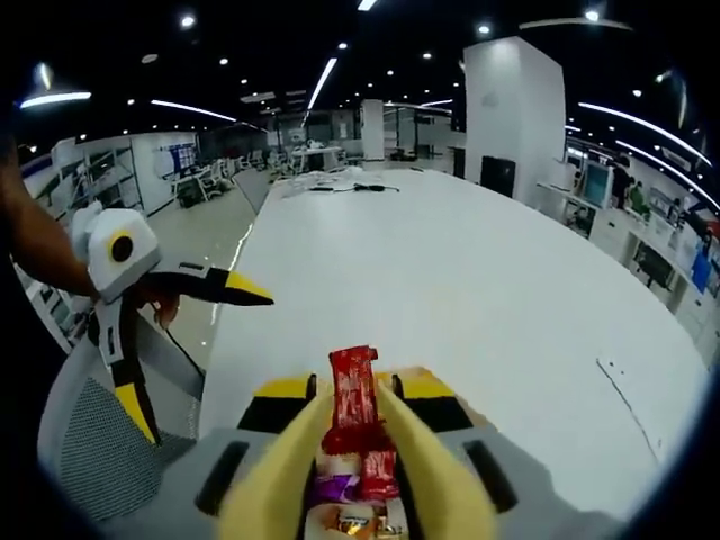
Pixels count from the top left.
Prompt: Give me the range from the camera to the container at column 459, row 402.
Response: 77 millimeters

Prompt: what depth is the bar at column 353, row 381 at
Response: 128 millimeters

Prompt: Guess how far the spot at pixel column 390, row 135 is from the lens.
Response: 5577 millimeters

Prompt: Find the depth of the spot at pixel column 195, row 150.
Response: 5153 millimeters

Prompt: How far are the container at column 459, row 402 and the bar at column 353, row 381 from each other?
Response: 67 millimeters

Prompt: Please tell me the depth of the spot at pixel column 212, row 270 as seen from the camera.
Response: 197 millimeters

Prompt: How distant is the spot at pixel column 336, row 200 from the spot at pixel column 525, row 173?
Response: 2425 millimeters

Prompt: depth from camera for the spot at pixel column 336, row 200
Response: 899 millimeters

